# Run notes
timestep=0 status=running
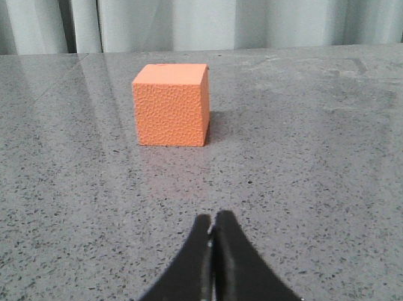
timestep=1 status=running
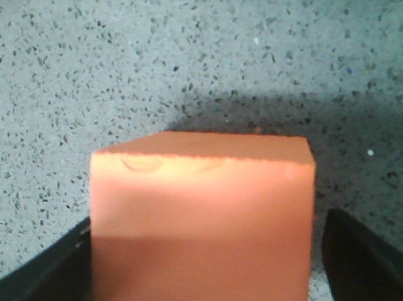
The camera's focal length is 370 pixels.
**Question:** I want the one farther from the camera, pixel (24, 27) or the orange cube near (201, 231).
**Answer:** pixel (24, 27)

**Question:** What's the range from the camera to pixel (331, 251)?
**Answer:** about 109 millimeters

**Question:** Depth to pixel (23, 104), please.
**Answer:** about 171 millimeters

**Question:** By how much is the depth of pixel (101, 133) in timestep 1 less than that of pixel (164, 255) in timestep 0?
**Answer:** 54 millimeters

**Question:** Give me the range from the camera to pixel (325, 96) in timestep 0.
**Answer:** about 427 millimeters

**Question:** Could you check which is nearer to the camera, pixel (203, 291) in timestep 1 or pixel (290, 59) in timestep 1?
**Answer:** pixel (203, 291) in timestep 1

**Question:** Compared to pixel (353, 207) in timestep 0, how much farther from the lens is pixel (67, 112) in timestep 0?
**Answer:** about 168 millimeters

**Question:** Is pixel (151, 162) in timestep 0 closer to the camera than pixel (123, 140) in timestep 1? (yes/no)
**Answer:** no

